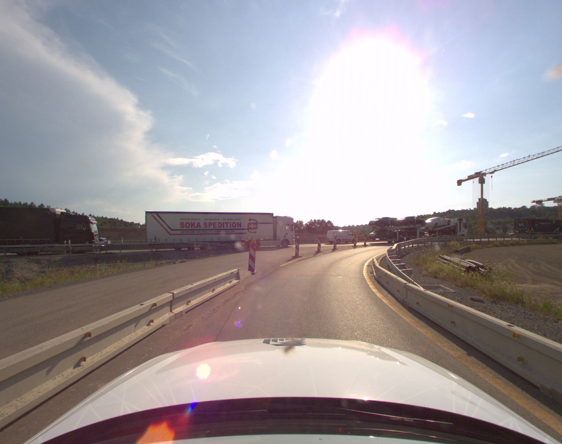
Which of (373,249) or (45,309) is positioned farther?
(373,249)

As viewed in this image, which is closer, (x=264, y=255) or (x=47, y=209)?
(x=264, y=255)

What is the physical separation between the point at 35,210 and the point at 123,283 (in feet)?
70.4

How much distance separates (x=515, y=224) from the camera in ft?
176

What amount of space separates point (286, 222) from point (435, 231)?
27.0m

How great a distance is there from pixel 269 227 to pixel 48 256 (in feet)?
66.2

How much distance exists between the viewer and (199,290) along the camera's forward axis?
604cm

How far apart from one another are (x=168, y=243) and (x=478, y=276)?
22.6 metres

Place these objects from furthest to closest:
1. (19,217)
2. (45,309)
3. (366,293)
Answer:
(19,217) → (366,293) → (45,309)

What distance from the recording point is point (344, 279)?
33.1 ft

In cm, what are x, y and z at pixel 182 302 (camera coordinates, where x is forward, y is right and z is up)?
(524, -204, -164)

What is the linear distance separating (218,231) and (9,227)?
1723cm

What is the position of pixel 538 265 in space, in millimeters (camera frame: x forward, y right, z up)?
(17358, 17412, -2941)

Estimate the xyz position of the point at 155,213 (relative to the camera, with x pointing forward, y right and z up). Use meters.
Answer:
(26.16, -12.61, 0.76)

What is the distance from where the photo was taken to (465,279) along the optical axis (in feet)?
34.0

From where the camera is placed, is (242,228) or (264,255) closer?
(264,255)

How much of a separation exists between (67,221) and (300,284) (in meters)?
24.8

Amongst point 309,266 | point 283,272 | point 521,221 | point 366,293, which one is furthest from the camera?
point 521,221

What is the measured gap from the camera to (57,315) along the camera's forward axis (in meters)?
4.98

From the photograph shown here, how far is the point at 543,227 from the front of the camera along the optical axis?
174 feet

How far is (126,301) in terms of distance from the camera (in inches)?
244

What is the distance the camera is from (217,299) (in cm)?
640

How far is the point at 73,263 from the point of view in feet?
60.3
